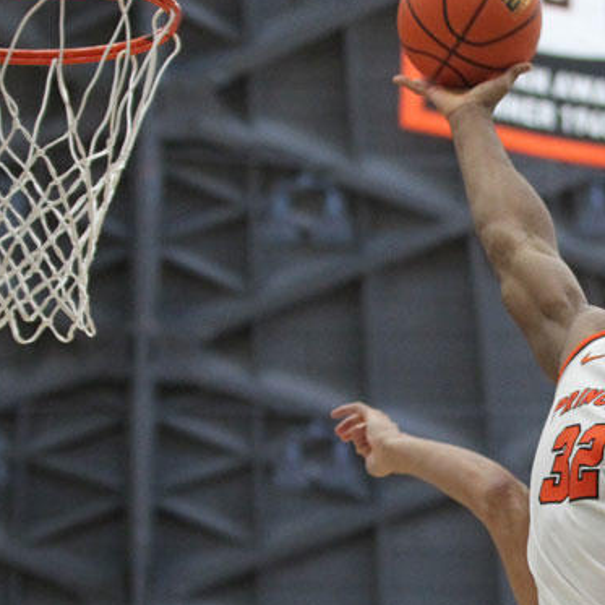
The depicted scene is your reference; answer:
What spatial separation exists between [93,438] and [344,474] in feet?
7.26

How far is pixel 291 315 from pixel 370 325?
700 millimetres

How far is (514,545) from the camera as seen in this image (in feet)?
14.4

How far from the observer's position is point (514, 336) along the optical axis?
18596 millimetres

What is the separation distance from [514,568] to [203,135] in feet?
44.8

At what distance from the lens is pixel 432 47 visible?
5143 mm

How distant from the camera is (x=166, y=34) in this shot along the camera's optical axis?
679 centimetres

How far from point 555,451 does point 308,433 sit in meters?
14.2

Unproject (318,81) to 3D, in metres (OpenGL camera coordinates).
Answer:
(0.14, 1.88, -18.33)

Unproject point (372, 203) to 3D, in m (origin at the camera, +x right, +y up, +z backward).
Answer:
(0.61, 0.86, -18.54)

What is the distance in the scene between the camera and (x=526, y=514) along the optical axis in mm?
4379

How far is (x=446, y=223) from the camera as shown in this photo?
726 inches

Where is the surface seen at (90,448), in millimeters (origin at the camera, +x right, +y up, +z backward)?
(-1838, -1265, -18547)

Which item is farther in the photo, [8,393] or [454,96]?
[8,393]

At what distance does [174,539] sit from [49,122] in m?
4.41

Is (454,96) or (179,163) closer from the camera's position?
(454,96)

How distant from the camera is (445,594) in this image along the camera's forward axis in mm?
18575

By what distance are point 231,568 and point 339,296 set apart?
8.35 feet

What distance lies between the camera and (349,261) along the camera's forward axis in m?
18.4

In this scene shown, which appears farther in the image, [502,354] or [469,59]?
[502,354]

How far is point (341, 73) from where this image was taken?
18258mm
